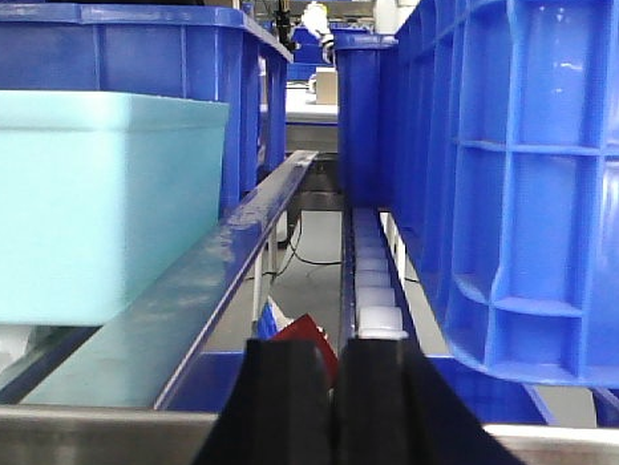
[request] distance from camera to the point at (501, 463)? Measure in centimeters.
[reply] Roughly 7.8 cm
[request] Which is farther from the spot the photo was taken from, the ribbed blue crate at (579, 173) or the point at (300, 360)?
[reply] The ribbed blue crate at (579, 173)
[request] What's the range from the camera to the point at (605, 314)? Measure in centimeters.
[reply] Roughly 23.3 cm
